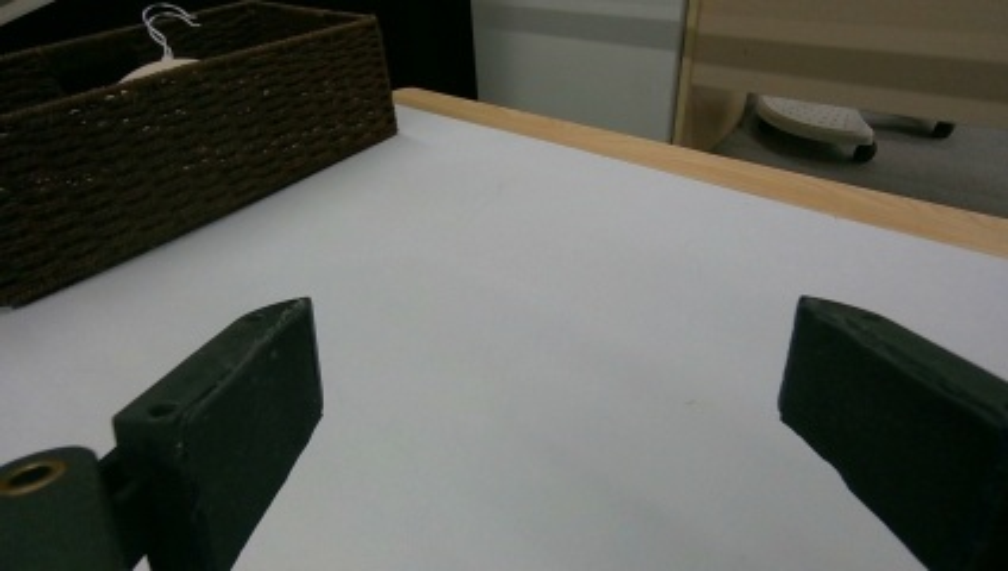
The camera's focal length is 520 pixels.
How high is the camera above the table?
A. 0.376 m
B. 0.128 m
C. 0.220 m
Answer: C
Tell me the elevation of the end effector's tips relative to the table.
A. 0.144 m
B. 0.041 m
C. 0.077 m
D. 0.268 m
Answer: A
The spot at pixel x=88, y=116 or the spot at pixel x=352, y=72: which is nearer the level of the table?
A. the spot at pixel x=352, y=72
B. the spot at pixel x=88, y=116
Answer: A
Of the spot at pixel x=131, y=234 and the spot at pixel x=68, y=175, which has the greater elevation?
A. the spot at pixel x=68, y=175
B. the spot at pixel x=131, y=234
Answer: A
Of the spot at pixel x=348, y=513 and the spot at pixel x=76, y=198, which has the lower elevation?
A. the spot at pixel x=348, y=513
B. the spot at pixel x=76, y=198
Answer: A
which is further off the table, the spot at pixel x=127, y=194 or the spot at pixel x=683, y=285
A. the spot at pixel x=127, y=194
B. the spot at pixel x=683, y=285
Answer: A
